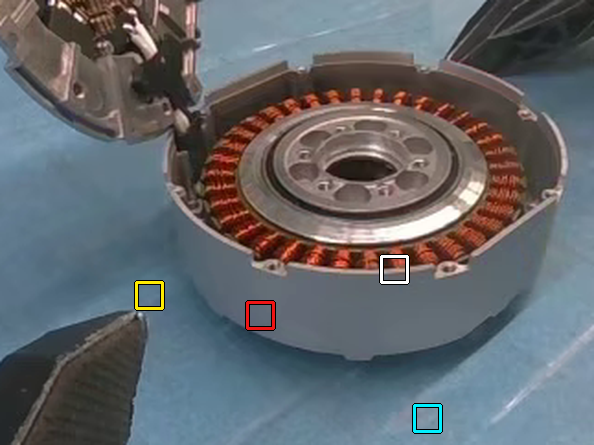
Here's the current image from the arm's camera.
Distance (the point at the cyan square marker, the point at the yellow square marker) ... 8 cm
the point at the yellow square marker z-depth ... 18 cm
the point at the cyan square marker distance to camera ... 15 cm
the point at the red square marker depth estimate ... 15 cm
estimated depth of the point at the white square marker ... 14 cm
